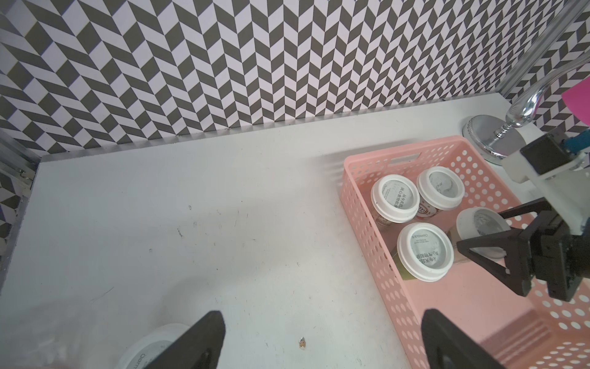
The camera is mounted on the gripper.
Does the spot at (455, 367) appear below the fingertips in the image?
yes
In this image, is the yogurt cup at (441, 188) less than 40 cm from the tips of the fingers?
yes
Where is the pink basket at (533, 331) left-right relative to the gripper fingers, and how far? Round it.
right 34 cm
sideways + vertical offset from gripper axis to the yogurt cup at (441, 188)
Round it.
right 21 cm, then down 6 cm
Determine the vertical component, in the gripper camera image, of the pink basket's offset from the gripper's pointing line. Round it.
down 22 cm
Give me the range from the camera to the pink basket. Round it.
31 cm
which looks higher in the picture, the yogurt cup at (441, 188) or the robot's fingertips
the yogurt cup at (441, 188)
